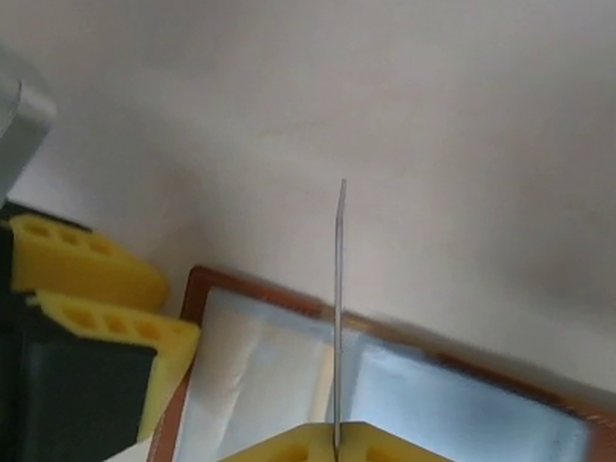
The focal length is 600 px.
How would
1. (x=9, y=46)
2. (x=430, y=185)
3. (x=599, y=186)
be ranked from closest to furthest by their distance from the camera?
(x=599, y=186), (x=430, y=185), (x=9, y=46)

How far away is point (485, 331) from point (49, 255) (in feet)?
0.467

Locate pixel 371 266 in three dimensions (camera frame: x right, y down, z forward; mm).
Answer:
(20, 11, 185)

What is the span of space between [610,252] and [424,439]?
0.073 m

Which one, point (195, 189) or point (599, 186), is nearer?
point (599, 186)

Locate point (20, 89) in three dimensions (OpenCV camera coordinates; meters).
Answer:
(-0.063, -0.031, 0.133)

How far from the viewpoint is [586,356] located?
0.149m

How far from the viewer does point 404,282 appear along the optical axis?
0.179m

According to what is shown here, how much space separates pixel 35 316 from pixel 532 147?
0.465ft

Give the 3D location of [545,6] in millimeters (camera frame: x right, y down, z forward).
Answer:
(64, -60, 159)

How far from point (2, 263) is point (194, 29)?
0.111 metres

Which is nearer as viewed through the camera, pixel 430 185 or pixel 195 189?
pixel 430 185

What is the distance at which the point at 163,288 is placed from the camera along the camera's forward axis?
0.761ft

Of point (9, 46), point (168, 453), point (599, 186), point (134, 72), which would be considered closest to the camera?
point (599, 186)

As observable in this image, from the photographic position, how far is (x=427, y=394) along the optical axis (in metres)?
0.170

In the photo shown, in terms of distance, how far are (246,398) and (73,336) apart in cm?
6.7

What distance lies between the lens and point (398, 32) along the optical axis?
18.4 centimetres

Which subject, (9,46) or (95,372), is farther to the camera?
(9,46)

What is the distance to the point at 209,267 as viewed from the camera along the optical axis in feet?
0.733

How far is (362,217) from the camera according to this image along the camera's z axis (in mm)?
188

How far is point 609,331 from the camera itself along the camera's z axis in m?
0.146

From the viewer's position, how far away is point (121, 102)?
258 mm

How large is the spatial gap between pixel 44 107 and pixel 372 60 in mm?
98
